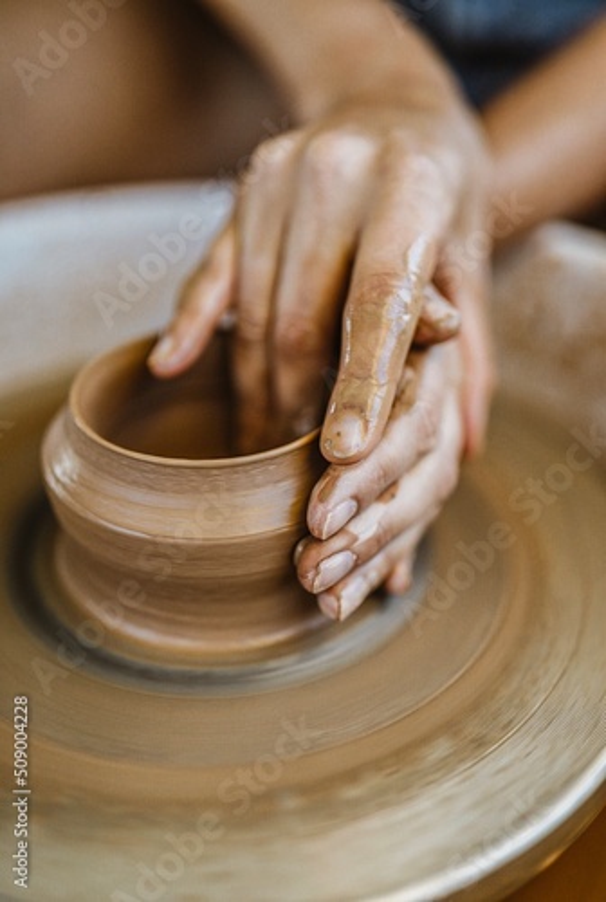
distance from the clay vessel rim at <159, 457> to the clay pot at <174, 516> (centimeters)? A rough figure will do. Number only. 5
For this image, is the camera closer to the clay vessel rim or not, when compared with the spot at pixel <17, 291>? yes
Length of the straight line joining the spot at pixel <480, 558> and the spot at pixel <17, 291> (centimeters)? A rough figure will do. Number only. 30
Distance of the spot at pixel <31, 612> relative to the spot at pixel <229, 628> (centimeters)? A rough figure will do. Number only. 7
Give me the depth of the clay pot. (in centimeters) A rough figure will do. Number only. 51
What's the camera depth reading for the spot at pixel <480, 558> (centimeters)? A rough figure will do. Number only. 58
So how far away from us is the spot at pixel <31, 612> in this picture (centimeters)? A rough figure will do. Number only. 56
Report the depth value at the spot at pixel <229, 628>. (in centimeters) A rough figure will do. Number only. 54
